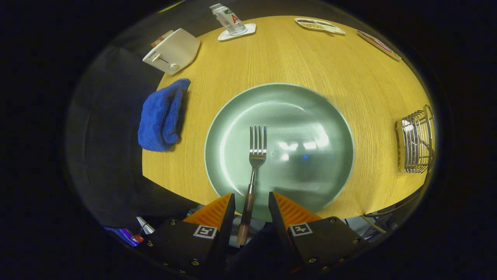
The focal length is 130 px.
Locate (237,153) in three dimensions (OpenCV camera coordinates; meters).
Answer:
(-0.020, 0.014, 0.189)

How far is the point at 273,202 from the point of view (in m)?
0.118

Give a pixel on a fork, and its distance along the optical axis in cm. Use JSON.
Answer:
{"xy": [256, 147], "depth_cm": 17.8}

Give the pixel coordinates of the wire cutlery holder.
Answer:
(417, 141)

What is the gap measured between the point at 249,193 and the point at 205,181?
10.4cm

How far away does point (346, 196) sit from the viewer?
124mm

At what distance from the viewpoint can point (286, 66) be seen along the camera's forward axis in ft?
0.615

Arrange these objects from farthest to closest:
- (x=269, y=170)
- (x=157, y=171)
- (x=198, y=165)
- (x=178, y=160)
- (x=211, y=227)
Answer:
1. (x=157, y=171)
2. (x=178, y=160)
3. (x=198, y=165)
4. (x=269, y=170)
5. (x=211, y=227)

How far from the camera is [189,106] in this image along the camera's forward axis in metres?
0.258

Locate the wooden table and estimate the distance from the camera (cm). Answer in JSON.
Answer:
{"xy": [303, 58], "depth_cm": 17.8}

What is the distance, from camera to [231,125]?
0.640 ft

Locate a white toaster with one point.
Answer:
(173, 50)

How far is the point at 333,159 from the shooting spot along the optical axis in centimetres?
13.5

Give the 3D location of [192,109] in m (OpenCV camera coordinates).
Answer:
(-0.133, -0.090, 0.252)

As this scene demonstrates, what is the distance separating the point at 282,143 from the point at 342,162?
0.277 ft

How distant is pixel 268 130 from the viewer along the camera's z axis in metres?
0.177

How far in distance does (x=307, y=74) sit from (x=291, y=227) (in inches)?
9.41

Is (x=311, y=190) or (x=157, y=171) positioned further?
(x=157, y=171)

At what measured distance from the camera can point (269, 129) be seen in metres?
0.176

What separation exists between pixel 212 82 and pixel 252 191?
26.1 cm

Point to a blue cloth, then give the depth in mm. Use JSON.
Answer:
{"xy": [160, 116], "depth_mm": 203}

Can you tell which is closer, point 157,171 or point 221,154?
point 221,154

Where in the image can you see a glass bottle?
[229, 18]
